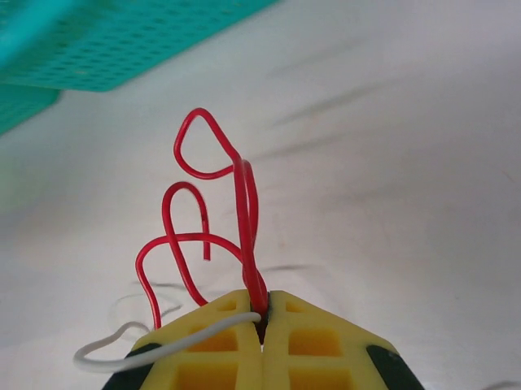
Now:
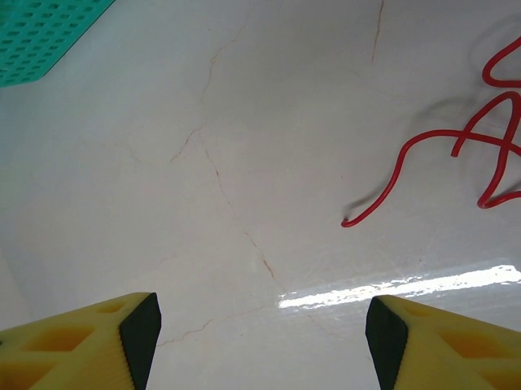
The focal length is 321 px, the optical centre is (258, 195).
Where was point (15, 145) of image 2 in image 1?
[55, 150]
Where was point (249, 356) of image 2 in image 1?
out of view
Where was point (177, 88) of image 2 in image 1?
[258, 135]
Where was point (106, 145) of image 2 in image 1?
[153, 176]
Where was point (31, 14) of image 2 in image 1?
[132, 22]
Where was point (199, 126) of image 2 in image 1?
[273, 183]
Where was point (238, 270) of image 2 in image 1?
hidden
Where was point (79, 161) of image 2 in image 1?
[116, 184]
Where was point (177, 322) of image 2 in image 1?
out of view
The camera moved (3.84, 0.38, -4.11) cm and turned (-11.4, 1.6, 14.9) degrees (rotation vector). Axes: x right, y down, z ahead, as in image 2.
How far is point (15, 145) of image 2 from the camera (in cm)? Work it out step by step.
In image 1: (55, 150)
Lens distortion: small
With the camera's turn undone = (55, 150) rotated by (11.4, -1.6, -14.9) degrees = (22, 141)
Disparity in x = 22 - 15 = 7 px, too small to triangulate
Depth by eye ≈ 35.0 cm
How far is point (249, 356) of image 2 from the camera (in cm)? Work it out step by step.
In image 1: out of view, so can't triangulate
Depth by eye ≈ 24.9 cm
